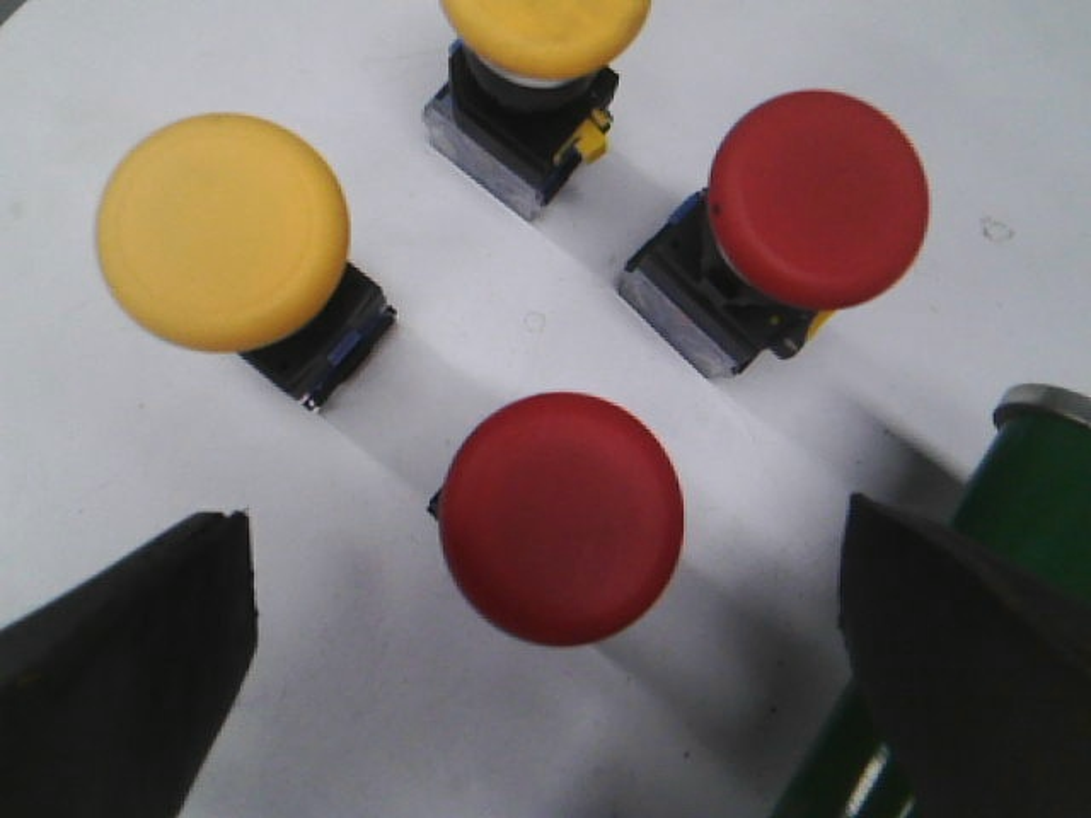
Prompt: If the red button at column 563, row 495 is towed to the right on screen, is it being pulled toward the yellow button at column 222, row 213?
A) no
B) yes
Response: A

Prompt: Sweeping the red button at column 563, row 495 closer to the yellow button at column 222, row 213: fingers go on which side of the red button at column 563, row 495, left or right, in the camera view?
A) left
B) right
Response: B

